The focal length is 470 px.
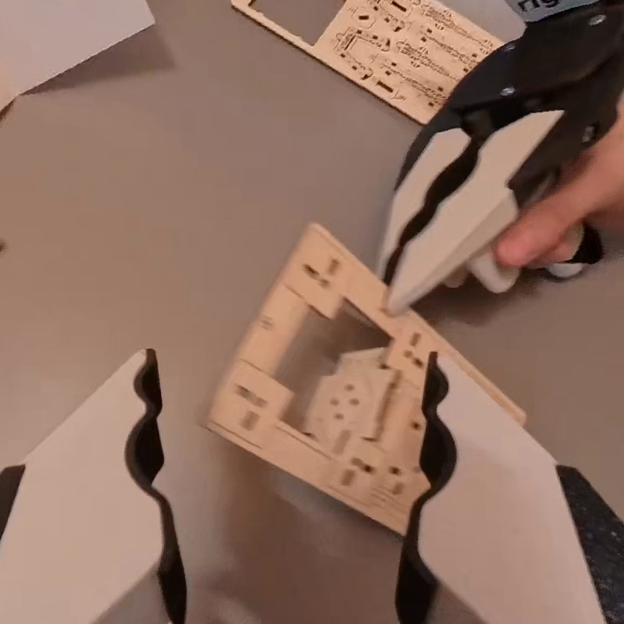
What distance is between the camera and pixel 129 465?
3.32 inches

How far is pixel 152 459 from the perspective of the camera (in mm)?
97

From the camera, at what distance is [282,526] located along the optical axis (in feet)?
0.73

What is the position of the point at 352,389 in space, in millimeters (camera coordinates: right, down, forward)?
(19, 39, 221)

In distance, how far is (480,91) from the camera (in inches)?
10.00

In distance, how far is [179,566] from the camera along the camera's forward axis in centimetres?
6.9

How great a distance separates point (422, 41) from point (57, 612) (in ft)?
1.24

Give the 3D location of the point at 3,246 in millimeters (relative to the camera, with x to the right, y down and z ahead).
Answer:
(-160, -30, 250)

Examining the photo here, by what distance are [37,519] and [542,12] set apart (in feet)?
0.96

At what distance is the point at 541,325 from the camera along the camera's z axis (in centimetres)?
29.3

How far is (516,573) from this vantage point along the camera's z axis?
65mm

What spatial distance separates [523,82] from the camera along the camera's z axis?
9.29 inches

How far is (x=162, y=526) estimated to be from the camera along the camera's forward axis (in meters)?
0.07

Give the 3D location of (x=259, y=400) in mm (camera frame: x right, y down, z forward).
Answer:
(-21, 36, 178)

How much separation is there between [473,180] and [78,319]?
0.650 feet
